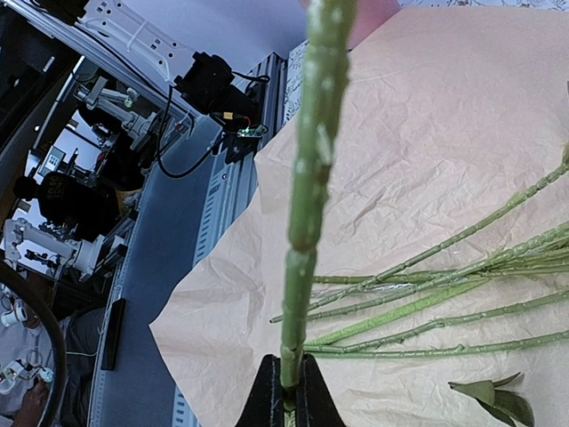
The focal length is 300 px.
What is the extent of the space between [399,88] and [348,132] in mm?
67

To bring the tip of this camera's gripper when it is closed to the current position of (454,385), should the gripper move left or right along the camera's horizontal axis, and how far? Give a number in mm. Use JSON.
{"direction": "right", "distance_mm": 99}

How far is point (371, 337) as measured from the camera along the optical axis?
200 mm

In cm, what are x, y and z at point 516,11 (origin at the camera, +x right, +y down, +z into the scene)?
(24.2, -21.1, 20.5)

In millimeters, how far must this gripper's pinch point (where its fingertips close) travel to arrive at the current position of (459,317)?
127

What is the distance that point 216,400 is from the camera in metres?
0.24

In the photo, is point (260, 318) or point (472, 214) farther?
point (260, 318)

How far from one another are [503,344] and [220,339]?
0.848ft

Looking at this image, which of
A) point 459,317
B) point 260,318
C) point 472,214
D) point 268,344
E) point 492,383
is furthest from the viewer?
point 260,318

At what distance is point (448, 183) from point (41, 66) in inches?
40.63

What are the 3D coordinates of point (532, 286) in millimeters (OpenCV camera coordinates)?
(147, 45, 135)

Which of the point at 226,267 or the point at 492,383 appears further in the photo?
the point at 226,267

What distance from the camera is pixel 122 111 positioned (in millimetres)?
1167

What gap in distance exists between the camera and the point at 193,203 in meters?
0.52

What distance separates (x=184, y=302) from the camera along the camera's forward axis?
32.5 centimetres

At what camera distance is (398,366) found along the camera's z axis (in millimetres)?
175

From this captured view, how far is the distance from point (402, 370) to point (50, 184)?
9.510 ft

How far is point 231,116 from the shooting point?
1.456ft

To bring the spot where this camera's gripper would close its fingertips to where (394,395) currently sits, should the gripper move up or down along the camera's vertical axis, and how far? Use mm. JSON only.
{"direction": "down", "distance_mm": 67}

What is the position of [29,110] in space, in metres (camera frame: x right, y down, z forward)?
(-3.841, -1.515, 3.230)

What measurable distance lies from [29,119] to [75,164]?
1.57m

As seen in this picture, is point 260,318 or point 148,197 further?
point 148,197

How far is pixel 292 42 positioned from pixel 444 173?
1.772 feet

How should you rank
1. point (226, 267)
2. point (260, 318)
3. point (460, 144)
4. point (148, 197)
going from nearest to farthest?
point (460, 144) < point (260, 318) < point (226, 267) < point (148, 197)

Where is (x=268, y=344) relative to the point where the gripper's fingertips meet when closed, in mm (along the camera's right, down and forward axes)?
(-18, 71, 169)

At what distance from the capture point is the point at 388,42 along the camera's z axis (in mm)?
288

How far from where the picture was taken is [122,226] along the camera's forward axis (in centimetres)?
79.9
